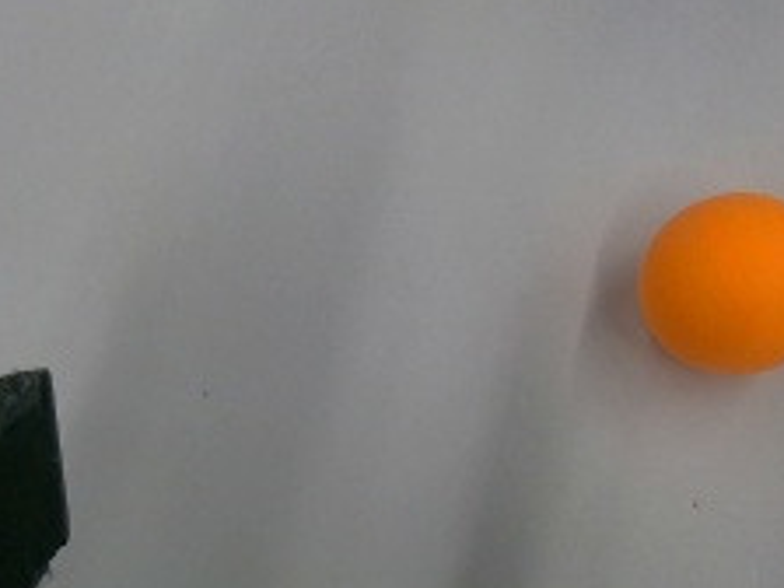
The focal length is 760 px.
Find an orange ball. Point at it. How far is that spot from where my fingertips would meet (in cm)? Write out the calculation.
Where the fingertips would meet: at (432, 397), depth ≈ 11.4 cm
Orange ball: at (740, 274), depth ≈ 15.6 cm
Ahead = object depth - fingertip depth = 15.6 - 11.4 = 4.2 cm
Right of the fingertips ≈ 6.7 cm
Down from the fingertips ≈ -2.2 cm
Straight-line distance = sqrt(ahead^2 + right^2 + down^2) = sqrt(4.2^2 + 6.7^2 + (-2.2)^2) = 8.2 cm
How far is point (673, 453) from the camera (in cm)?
18.6
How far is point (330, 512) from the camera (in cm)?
19.8
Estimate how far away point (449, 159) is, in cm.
21.5
